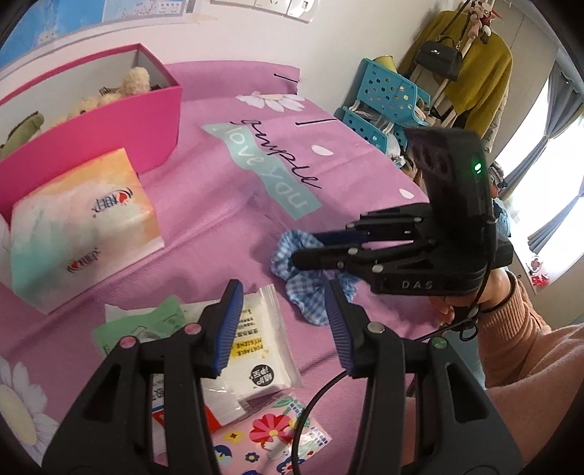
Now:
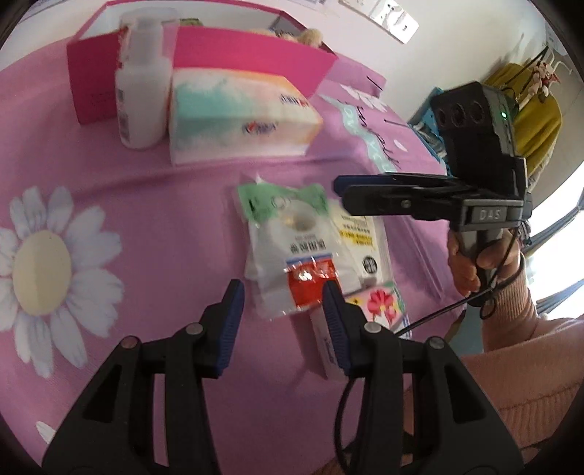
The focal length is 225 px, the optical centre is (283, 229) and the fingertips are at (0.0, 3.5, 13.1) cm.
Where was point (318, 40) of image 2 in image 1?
[142, 82]
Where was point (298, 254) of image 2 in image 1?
[158, 402]
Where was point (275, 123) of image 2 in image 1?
[93, 249]
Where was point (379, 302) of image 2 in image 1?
[266, 429]
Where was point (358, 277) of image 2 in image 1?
[239, 401]
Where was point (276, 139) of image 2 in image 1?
[113, 255]
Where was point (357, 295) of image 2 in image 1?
[239, 424]
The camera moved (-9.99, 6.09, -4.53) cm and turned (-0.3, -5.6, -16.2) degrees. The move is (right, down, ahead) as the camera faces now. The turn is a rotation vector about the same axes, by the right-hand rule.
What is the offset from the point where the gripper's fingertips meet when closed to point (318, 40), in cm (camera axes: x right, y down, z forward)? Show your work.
Match in image 1: (142, 82)
Lens distortion: too large to triangulate
Depth ≈ 17.5 cm
Right of the camera ≈ 3.8 cm
Down from the camera ≈ -20.2 cm
From the fingertips = (right, down, depth) - fingertips = (3.8, -20.2, 17.5) - (0.0, 3.5, 13.1) = (3.8, -23.7, 4.4) cm
Between the fingers? no
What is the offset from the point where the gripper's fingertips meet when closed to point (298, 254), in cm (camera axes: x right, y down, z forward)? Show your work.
Match in image 1: (158, 402)
Lens distortion: too large to triangulate
Depth ≈ 14.0 cm
Right of the camera = (x - centre x) · depth / focal length = (298 - 283) · 14.0 / 225 = 0.9 cm
Down from the camera = (y - centre y) · depth / focal length = (254 - 229) · 14.0 / 225 = 1.6 cm
From the fingertips = (right, down, depth) - fingertips = (0.9, 1.6, 14.0) - (0.0, 3.5, 13.1) = (0.9, -1.9, 0.9) cm
Between the fingers? maybe
